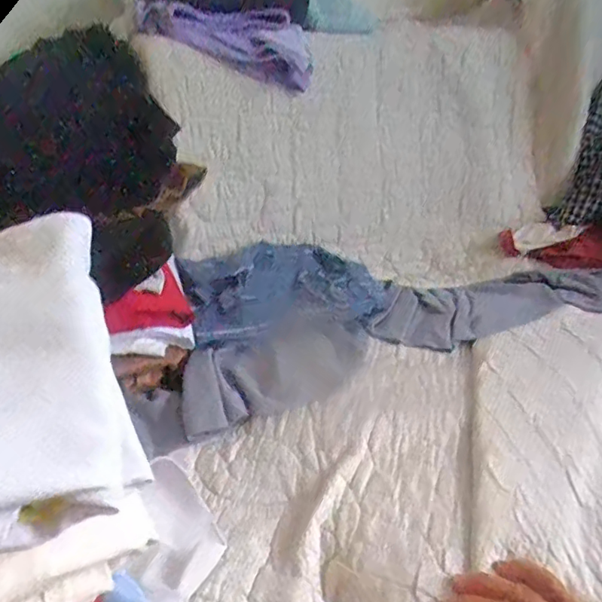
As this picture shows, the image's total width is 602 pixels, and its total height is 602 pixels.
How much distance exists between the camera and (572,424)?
1.736 ft

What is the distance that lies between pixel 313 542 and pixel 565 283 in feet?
1.65

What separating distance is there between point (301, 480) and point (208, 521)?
8.6 centimetres

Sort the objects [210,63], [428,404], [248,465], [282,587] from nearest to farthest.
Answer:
[282,587], [248,465], [428,404], [210,63]

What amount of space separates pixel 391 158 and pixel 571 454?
45.2 cm

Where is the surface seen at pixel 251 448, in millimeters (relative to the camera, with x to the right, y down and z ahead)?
(-45, 134, 492)

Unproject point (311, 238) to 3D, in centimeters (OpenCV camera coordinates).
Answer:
(1.4, -8.6, 75.0)

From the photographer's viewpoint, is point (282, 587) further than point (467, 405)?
No

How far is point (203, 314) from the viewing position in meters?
0.60

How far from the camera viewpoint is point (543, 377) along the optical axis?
58.0 cm

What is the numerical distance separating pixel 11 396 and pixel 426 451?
36.1cm

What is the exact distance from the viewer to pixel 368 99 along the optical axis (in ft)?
2.65

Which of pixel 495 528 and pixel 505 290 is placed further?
pixel 505 290

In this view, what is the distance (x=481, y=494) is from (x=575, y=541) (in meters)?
0.07

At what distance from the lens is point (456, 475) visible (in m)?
0.47

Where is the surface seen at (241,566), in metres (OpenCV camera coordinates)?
(-0.044, 0.199, 0.404)

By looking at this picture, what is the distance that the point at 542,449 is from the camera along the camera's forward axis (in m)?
0.50

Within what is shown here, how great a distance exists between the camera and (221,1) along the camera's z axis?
2.050ft

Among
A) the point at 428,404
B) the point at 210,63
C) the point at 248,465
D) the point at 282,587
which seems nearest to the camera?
the point at 282,587

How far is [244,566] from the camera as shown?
0.40 m

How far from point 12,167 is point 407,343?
0.44 m

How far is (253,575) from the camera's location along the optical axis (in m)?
0.40

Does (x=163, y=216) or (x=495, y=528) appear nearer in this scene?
(x=495, y=528)
